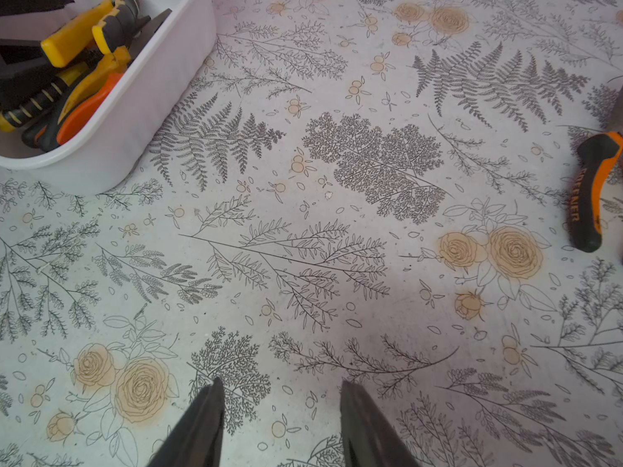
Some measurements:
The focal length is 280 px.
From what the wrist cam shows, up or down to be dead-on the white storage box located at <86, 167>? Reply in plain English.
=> Up from the camera's view.
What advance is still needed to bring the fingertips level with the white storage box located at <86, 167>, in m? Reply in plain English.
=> Looks like 0.150 meters.
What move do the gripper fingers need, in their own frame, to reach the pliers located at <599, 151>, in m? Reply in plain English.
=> It's 0.243 meters right, 0.051 meters up and 0.161 meters forward.
